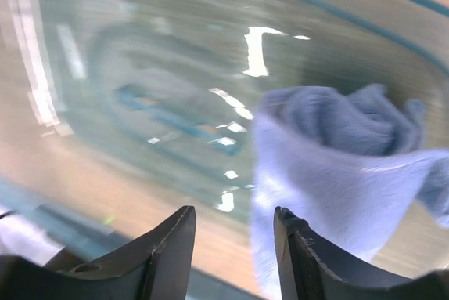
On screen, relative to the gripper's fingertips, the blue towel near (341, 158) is higher.
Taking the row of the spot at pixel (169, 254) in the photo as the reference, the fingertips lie above it.
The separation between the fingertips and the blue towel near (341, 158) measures 0.057 meters.
